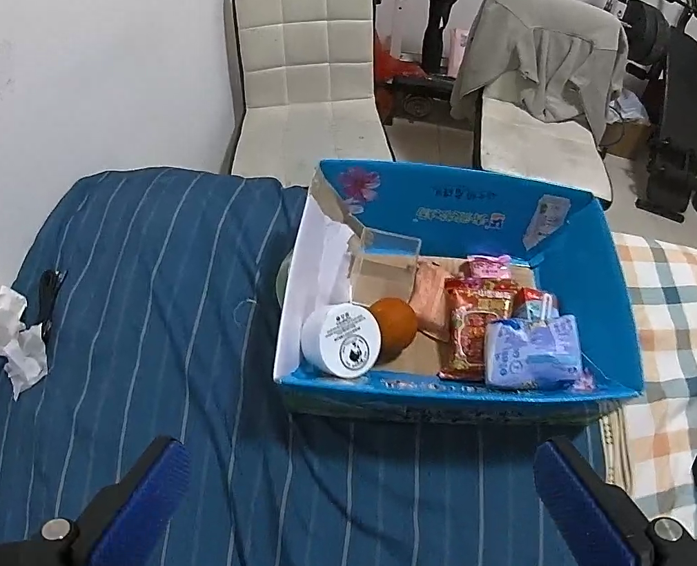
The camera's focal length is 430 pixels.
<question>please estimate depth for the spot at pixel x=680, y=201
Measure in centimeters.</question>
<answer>142.6</answer>
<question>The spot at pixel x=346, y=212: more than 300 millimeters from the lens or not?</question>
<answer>Yep</answer>
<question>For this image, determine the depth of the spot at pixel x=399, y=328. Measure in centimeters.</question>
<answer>42.0</answer>
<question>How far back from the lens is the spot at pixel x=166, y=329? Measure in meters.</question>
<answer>0.449</answer>
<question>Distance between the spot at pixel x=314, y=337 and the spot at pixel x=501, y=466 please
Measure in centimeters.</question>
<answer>22.6</answer>
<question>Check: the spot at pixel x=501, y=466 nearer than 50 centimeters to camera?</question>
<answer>Yep</answer>
